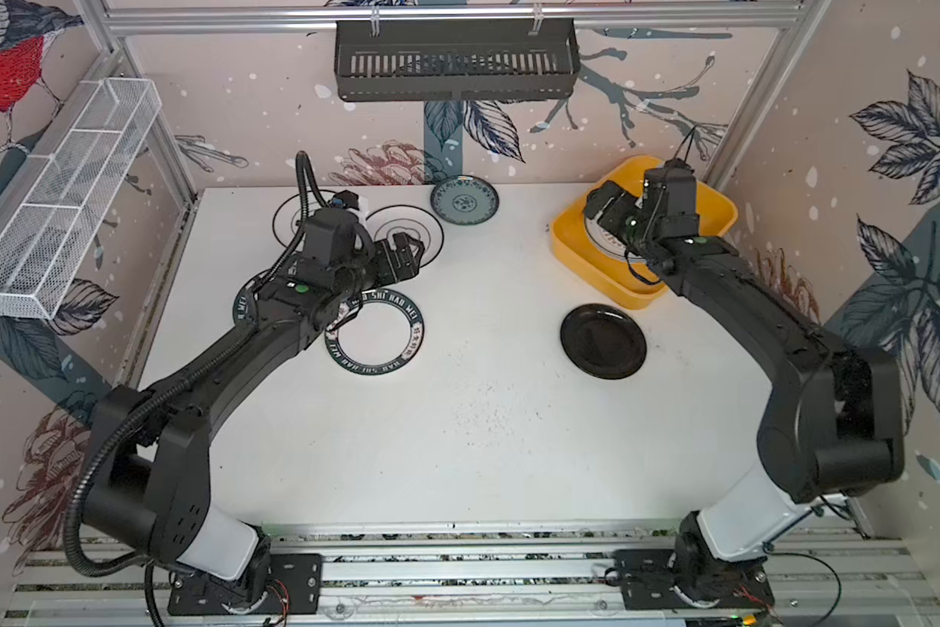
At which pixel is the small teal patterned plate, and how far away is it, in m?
(459, 200), 1.209 m
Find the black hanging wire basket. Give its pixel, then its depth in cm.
(396, 61), 107.8 cm
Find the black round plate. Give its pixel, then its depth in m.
(597, 339), 1.182 m
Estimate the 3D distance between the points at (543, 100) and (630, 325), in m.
0.474
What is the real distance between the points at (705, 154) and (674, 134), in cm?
10.7
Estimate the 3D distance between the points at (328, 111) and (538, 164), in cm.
47.1
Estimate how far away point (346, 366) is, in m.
0.942
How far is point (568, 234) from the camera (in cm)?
111.8
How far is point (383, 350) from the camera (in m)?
0.964
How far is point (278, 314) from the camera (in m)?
0.595
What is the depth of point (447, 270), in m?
1.085
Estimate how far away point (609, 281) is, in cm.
98.9
